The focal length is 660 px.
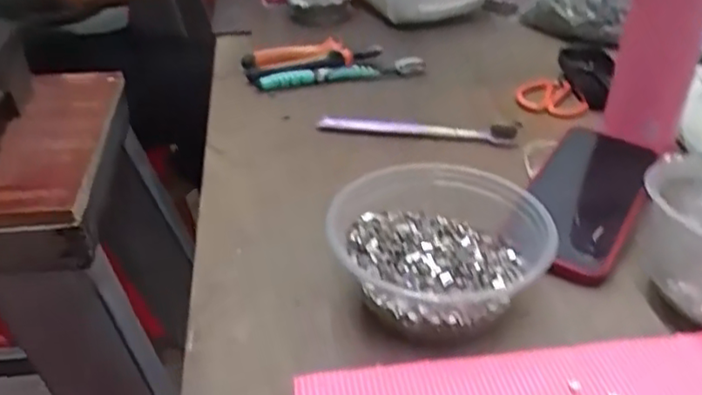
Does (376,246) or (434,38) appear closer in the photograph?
(376,246)

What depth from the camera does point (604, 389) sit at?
1.164ft

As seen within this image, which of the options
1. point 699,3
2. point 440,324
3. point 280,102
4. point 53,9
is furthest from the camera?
point 53,9

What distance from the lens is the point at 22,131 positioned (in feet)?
2.298

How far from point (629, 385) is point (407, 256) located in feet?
0.466

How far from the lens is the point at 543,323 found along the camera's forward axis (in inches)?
16.64

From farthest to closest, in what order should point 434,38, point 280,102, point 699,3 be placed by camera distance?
1. point 434,38
2. point 280,102
3. point 699,3

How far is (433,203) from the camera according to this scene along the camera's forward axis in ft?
1.531

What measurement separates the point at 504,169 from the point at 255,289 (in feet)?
0.866

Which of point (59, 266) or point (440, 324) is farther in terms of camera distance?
point (59, 266)

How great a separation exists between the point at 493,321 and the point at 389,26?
0.529 meters

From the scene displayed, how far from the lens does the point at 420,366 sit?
368 millimetres

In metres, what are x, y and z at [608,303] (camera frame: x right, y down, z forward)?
(0.173, 0.071, 0.445)

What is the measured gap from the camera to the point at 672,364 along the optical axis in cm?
37.3

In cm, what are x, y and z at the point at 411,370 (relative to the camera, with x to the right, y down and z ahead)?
(3.3, 9.6, 36.6)

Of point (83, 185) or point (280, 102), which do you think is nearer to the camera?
point (83, 185)

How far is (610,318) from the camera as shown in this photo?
43.9 centimetres

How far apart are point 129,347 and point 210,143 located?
232 millimetres

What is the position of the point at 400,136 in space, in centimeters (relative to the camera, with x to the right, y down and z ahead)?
(4.6, -5.7, 61.6)

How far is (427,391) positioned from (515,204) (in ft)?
0.613

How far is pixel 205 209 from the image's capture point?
537 mm

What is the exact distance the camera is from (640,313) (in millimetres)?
445

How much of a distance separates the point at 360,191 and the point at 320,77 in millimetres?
299
